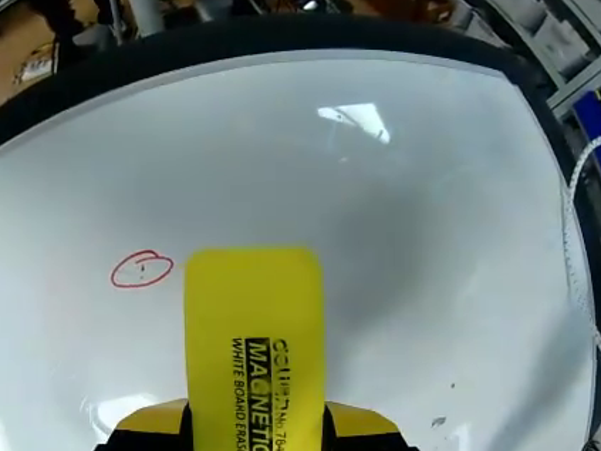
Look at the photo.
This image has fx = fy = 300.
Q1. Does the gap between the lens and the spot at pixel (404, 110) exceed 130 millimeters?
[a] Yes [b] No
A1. a

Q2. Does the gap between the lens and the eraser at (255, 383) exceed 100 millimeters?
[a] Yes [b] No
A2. b

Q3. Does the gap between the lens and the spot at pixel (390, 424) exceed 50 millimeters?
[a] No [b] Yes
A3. b

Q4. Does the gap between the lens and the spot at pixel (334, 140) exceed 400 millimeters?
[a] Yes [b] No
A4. b

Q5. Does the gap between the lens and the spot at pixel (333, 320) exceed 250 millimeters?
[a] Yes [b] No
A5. b

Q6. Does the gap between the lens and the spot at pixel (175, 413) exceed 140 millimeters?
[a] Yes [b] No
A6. b

